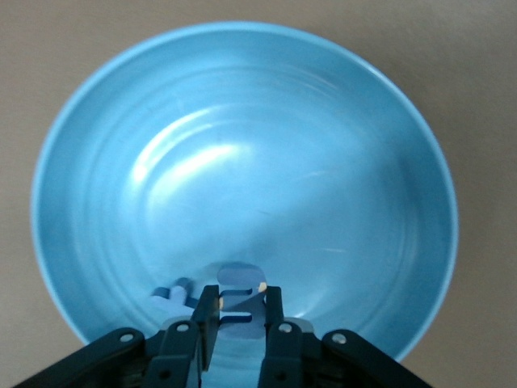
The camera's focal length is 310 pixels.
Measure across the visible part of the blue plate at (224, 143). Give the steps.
Physical span: about 18.6 cm
Edge pixels: (35, 175), (454, 198)
Span in pixels = sqrt((454 - 35)^2 + (198 - 175)^2) = 420 px
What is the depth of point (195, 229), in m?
0.17
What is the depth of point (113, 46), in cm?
15.0
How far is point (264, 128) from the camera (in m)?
0.15
